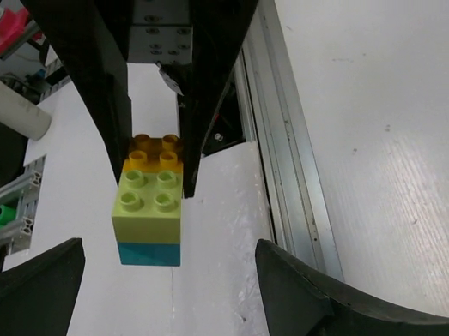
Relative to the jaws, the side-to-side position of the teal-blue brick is 0.7 in left.
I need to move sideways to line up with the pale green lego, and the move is 0.4 in left.
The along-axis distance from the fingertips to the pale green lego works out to 0.5 in.
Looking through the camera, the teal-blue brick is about 6.7 in away.
